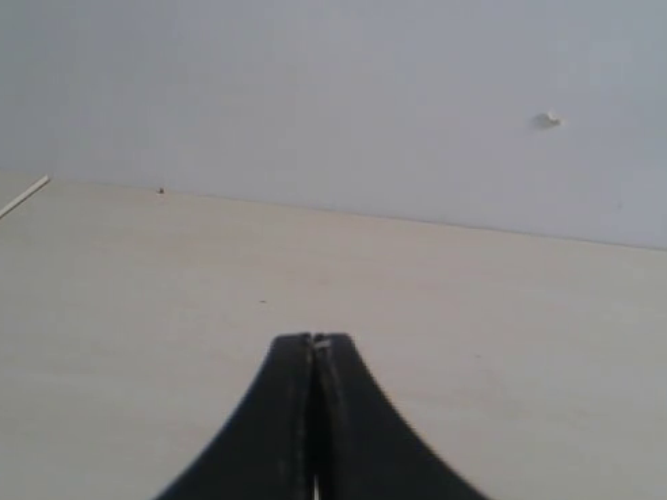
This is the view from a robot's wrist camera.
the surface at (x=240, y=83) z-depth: 0.65m
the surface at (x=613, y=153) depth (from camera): 0.65m
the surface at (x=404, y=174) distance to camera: 0.69m
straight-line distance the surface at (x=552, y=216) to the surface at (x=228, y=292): 0.35m
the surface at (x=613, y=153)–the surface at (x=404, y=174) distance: 0.20m
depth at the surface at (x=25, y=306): 0.52m
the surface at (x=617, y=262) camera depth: 0.66m
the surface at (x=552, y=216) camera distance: 0.69m
